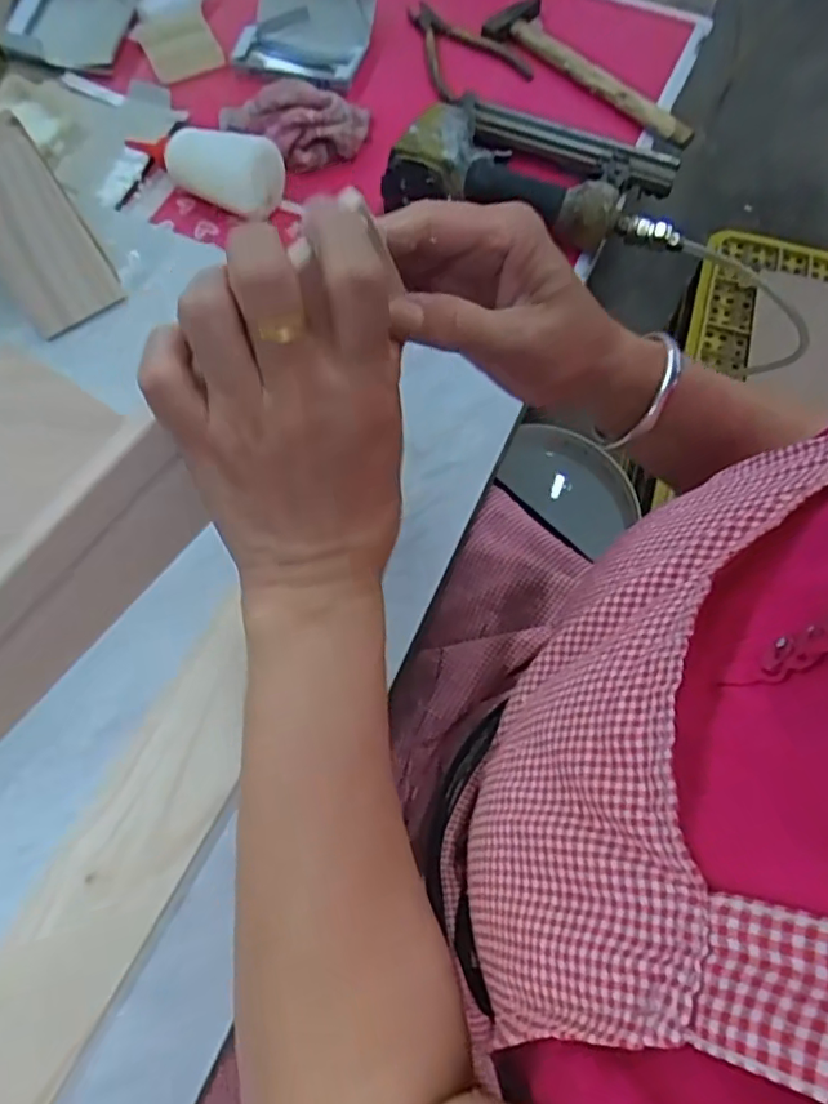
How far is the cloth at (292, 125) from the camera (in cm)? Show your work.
Endpoints: (219, 127), (371, 118)
True size ≈ 14.3 cm
Size in the image = √((371 - 219)² + (127 - 118)²) = 152 px
Focal length ≈ 720 px
Distance from the camera = focal length · true size / size in the image = 720 · 14.3 / 152 = 67.7 cm
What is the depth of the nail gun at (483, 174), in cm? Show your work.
Endpoints: (383, 174), (680, 235)
True size ≈ 26.6 cm
Size in the image = √((680 - 383)² + (235 - 174)²) = 303 px
Distance from the camera = focal length · true size / size in the image = 720 · 26.6 / 303 = 63.2 cm
